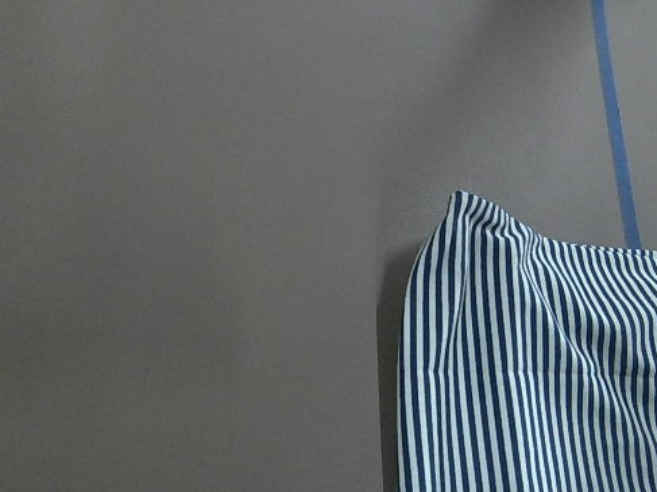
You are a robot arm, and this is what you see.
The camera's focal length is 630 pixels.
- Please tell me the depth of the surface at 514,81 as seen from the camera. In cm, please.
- 38.3 cm
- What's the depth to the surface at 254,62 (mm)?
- 350 mm
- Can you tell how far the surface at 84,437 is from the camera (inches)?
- 10.6 in
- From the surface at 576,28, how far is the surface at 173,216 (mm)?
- 291 mm
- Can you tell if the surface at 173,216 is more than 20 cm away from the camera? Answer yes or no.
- yes
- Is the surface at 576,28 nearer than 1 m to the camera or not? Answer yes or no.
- yes
